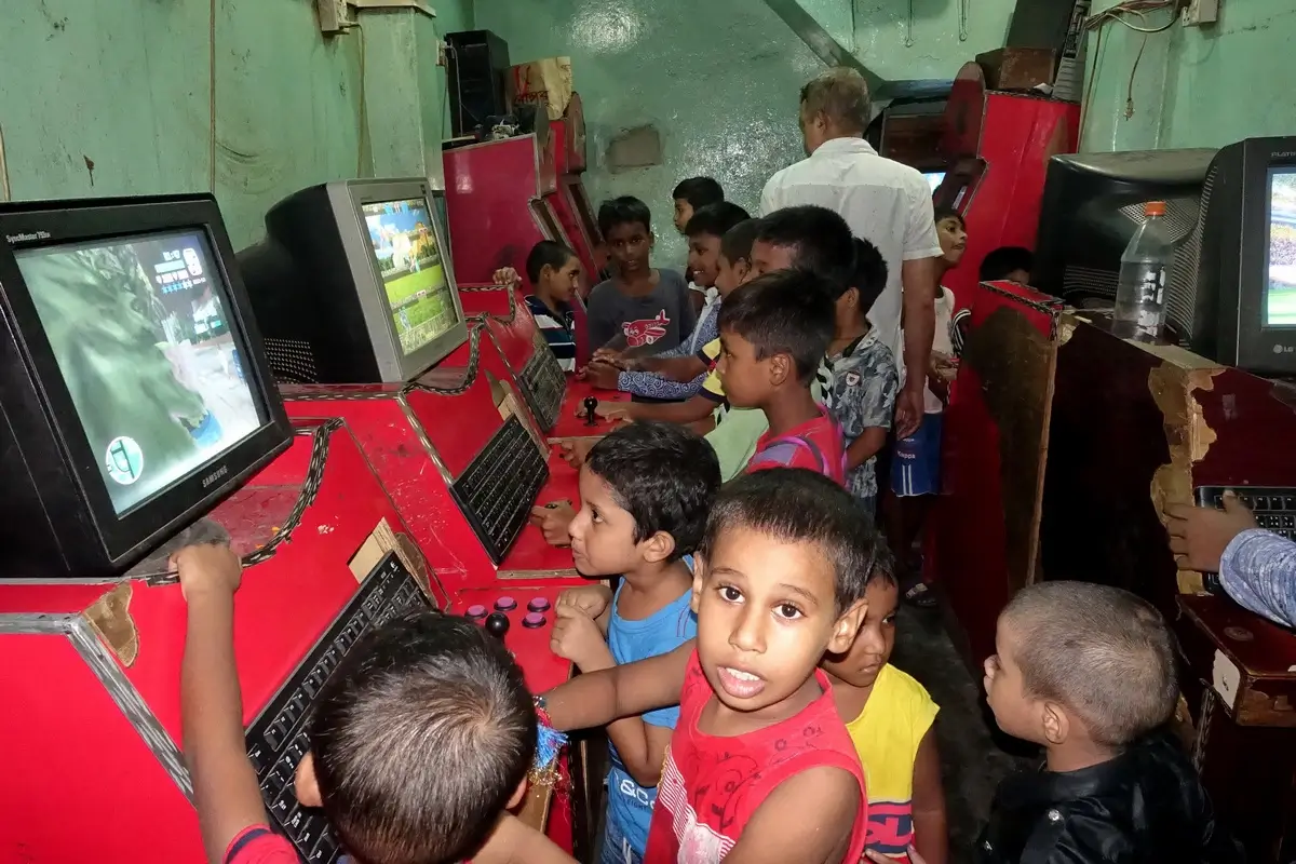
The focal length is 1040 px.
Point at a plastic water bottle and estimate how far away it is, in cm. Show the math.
Position in the image: (1145, 277)
Opposite edges: (1135, 337), (1156, 201)
Size in pixels = sqrt((1156 - 1135)^2 + (337 - 201)^2) = 138 px
True size: about 27.2 cm
Distance from the camera = focal length * true size / size in pixels = 1040 * 27.2 / 138 = 205.0 cm
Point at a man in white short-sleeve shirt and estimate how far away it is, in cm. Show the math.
Position in the image: (873, 219)
Opposite edges: (818, 77), (921, 419)
Size in pixels = sqrt((921 - 818)^2 + (419 - 77)^2) = 357 px
True size: about 97.6 cm
Distance from the camera = focal length * true size / size in pixels = 1040 * 97.6 / 357 = 284.3 cm
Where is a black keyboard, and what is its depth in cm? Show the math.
Position in the image: (501, 487)
Opposite edges: (486, 553), (520, 420)
Size in pixels = sqrt((520 - 486)^2 + (553 - 420)^2) = 137 px
True size: about 24.8 cm
Distance from the camera = focal length * true size / size in pixels = 1040 * 24.8 / 137 = 188.3 cm
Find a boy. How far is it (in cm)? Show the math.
Position in the image: (926, 436)
Opposite edges: (906, 599), (957, 212)
Size in pixels = sqrt((957 - 906)^2 + (599 - 212)^2) = 390 px
True size: about 119.8 cm
Distance from the camera = focal length * true size / size in pixels = 1040 * 119.8 / 390 = 319.5 cm
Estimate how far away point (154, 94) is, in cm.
212.6
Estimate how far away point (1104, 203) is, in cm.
221.2
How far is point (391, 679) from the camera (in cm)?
103.0
